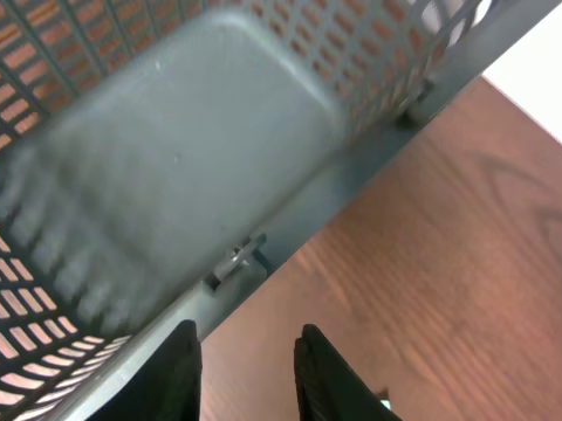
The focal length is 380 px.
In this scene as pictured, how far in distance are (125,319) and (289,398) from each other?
0.608 feet

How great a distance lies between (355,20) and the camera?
35.6 cm

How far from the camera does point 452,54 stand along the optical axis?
17.5 centimetres

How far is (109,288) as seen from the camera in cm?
37.6

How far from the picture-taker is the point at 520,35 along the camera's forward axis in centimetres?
18.5

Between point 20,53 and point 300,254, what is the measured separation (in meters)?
0.34

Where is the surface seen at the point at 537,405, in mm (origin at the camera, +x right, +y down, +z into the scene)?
(275, 209, 426)

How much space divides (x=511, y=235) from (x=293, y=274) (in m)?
0.27

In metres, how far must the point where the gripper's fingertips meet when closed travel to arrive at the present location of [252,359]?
0.32

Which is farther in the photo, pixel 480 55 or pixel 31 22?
pixel 31 22

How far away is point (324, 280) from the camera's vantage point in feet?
1.39

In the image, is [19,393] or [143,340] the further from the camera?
[19,393]

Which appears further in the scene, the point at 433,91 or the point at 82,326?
the point at 82,326

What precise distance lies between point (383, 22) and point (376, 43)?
0.02 m

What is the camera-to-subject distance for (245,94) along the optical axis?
44.7cm

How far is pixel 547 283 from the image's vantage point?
1.509 feet

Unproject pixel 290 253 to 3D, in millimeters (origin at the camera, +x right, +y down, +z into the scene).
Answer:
(4, 17, 152)

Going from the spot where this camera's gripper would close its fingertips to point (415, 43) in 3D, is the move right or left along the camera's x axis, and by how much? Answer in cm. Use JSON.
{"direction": "right", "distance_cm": 11.7}

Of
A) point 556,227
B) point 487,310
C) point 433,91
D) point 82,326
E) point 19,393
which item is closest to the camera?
point 433,91

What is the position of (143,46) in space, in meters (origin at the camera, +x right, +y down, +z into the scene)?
(-0.159, -0.190, 0.426)

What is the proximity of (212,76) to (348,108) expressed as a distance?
164 mm

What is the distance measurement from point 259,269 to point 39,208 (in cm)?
35.1

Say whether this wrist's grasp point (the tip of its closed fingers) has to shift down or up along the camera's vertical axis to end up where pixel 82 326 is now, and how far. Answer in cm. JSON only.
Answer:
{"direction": "down", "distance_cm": 7.7}

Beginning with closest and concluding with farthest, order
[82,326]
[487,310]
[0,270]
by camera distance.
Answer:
[0,270]
[82,326]
[487,310]

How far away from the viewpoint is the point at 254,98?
44.7 cm

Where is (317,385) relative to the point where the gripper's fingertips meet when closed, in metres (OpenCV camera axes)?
(0.015, -0.002, -0.026)

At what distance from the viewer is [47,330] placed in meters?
0.30
